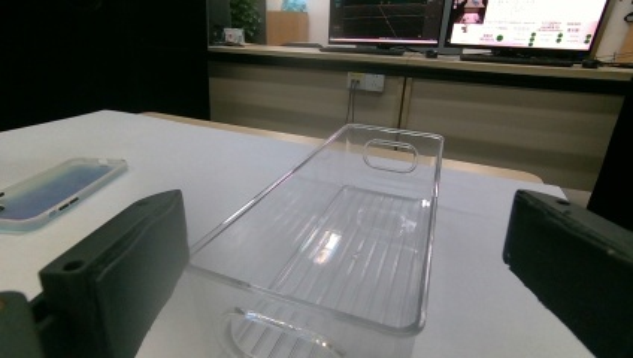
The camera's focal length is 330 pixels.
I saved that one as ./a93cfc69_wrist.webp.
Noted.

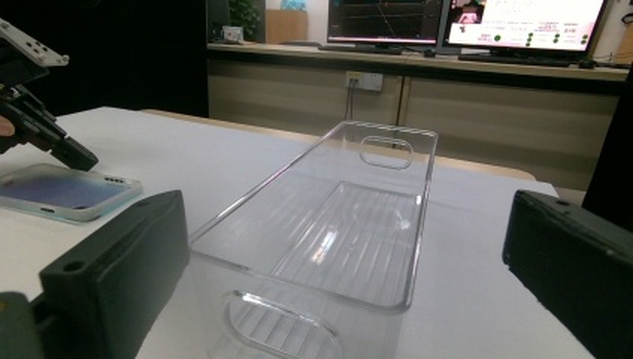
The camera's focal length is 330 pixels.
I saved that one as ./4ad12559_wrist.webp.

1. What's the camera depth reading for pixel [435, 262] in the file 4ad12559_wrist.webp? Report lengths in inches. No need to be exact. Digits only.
10
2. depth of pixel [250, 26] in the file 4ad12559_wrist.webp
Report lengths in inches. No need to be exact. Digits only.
138
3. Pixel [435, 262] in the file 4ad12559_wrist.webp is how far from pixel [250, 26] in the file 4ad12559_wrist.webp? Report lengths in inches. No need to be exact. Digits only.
148
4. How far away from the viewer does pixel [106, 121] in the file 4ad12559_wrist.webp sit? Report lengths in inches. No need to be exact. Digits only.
22
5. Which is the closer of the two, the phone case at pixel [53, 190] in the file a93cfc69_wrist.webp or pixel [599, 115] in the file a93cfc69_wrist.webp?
phone case at pixel [53, 190] in the file a93cfc69_wrist.webp
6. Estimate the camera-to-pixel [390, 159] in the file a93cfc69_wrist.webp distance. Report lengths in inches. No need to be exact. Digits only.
14
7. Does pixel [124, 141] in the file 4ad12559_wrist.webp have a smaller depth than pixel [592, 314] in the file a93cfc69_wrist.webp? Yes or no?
no
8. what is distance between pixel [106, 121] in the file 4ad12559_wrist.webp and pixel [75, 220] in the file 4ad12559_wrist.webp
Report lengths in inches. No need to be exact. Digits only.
14
